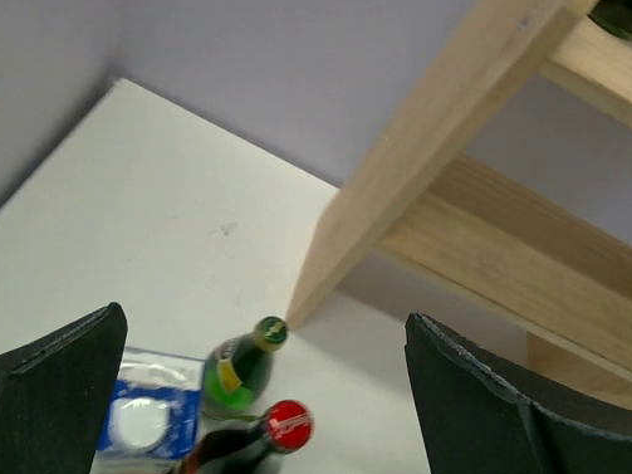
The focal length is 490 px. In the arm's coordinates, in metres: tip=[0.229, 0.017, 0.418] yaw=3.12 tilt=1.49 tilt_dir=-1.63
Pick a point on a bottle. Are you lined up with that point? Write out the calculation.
Bottle: pixel (233, 465)
Spot straight below the gripper: (151, 462)
Offset right in the image ≈ 0.052 m
Offset up in the image ≈ 0.002 m
Image right, in the arm's axes = (cos(yaw), sin(yaw)) = (cos(3.12), sin(3.12)) = (-1.000, 0.022)
Image up, in the arm's axes = (-sin(yaw), cos(yaw)) = (-0.022, -1.000)
Move = offset right × image right + offset up × image up = 0.052 × (-1.000, 0.022) + 0.002 × (-0.022, -1.000) = (-0.052, -0.001) m
Target = tip + move = (0.229, 0.017) + (-0.052, -0.001) = (0.177, 0.016) m
Distance to move = √((-0.052)² + (-0.001)²) = 0.052 m
Lined up (within 0.02 m)? 0.052 ≥ 0.02, so no
